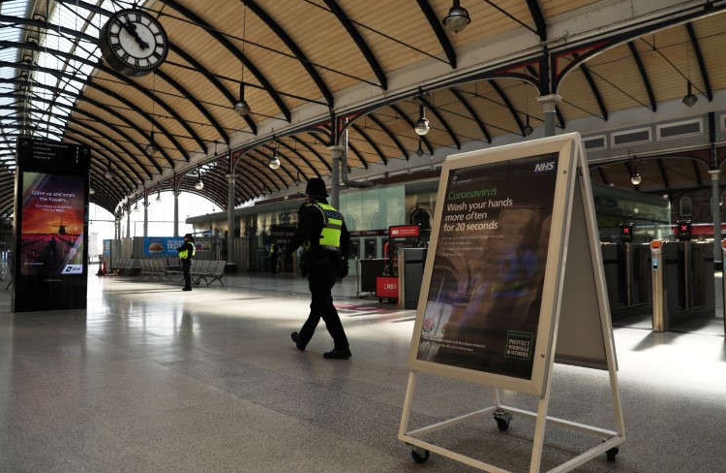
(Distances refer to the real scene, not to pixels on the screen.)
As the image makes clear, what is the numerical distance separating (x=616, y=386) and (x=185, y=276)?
14.3 m

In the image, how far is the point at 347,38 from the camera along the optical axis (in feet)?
53.1

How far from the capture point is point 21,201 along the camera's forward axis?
925 centimetres

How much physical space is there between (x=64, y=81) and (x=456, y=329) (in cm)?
2910

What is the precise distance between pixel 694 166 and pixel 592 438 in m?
32.7

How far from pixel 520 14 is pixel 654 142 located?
37.9 feet

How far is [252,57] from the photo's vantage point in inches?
744

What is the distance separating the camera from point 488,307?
2419 millimetres

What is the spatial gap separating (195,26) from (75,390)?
16847mm

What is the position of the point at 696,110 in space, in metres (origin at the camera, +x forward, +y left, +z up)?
(20.20, -13.26, 5.02)

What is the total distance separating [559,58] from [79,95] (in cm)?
2338

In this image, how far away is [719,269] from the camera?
22489 millimetres

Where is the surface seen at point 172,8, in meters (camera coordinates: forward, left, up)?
(16.90, 6.39, 7.65)

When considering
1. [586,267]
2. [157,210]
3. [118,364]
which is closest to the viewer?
[586,267]

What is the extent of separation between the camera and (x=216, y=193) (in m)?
49.2

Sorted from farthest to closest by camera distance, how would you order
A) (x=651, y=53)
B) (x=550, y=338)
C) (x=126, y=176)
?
(x=126, y=176), (x=651, y=53), (x=550, y=338)

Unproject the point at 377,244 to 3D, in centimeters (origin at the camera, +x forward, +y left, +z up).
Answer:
(2202, -61, -36)

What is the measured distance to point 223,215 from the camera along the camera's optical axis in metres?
36.6

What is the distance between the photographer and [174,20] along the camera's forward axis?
17.9 meters

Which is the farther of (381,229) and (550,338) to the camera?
(381,229)

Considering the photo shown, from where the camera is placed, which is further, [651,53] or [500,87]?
[500,87]

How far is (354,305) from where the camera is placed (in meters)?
10.9

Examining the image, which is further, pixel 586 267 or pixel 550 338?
pixel 586 267
